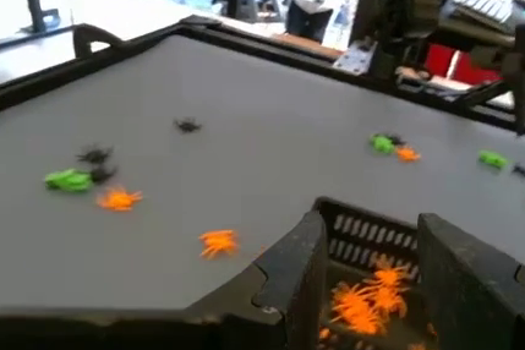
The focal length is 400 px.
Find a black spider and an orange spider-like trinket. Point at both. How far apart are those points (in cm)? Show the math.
Black spider: at (94, 156), depth ~ 38.3 cm
Orange spider-like trinket: at (219, 240), depth ~ 32.7 cm
Offset in the image plane ~ 15.4 cm
Depth offset = 38.3 - 32.7 = 5.6 cm
Total distance = sqrt(offset in the image plane**2 + depth offset**2) = sqrt(15.4**2 + 5.6**2) = 16.4 cm
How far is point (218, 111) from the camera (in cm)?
50.3
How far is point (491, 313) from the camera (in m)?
0.063
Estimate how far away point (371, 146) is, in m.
0.508
